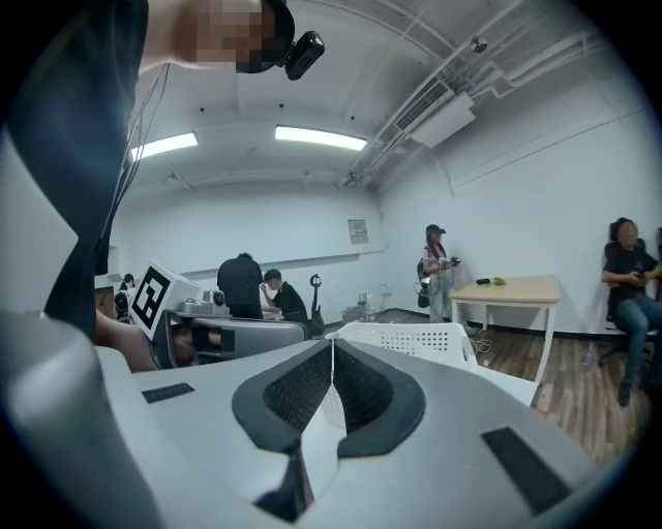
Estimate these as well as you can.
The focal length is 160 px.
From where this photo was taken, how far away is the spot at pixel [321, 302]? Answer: About 3.08 meters.
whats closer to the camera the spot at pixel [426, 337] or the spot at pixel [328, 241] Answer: The spot at pixel [426, 337].
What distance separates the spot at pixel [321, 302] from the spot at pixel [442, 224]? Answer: About 2.60 meters.
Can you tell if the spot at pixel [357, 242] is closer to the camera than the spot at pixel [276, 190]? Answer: No.
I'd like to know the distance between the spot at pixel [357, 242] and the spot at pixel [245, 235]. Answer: About 2.25 meters.
